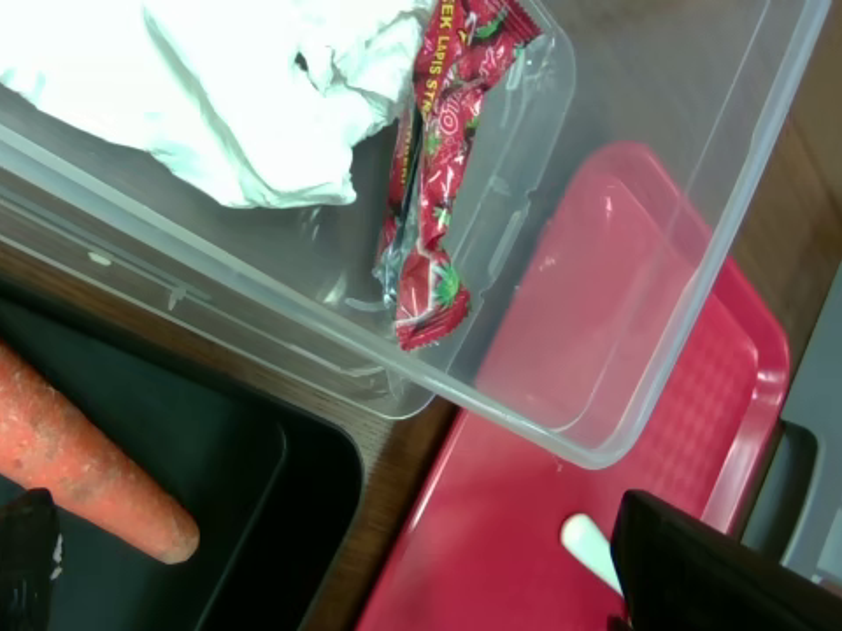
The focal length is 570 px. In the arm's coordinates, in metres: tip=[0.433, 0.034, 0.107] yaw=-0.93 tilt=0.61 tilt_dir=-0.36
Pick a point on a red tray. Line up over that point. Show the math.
Red tray: pixel (483, 572)
Going straight down, the gripper lands at: (167, 373)
Offset right in the picture ≈ 0.159 m
Offset up in the picture ≈ -0.125 m
Picture right, in the arm's axes = (cos(yaw), sin(yaw)) = (cos(-0.93), sin(-0.93)) = (0.598, -0.802)
Picture up, in the arm's axes = (-sin(yaw), cos(yaw)) = (0.802, 0.598)
Move = offset right × picture right + offset up × picture up = 0.159 × (0.598, -0.802) + (-0.125) × (0.802, 0.598) = (-0.005, -0.202) m
Target = tip + move = (0.433, 0.034) + (-0.005, -0.202) = (0.428, -0.168) m
Distance to move = √((-0.005)² + (-0.202)²) = 0.202 m
Lined up already (within 0.02 m)? 0.202 ≥ 0.02, so no
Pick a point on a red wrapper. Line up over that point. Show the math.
Red wrapper: pixel (467, 60)
Going straight down, the gripper lands at: (167, 373)
Offset right in the picture ≈ 0.095 m
Offset up in the picture ≈ 0.107 m
Picture right, in the arm's axes = (cos(yaw), sin(yaw)) = (cos(-0.93), sin(-0.93)) = (0.598, -0.802)
Picture up, in the arm's axes = (-sin(yaw), cos(yaw)) = (0.802, 0.598)
Move = offset right × picture right + offset up × picture up = 0.095 × (0.598, -0.802) + 0.107 × (0.802, 0.598) = (0.143, -0.012) m
Target = tip + move = (0.433, 0.034) + (0.143, -0.012) = (0.576, 0.022) m
Distance to move = √(0.143² + (-0.012)²) = 0.144 m
Lined up already (within 0.02 m)? 0.144 ≥ 0.02, so no
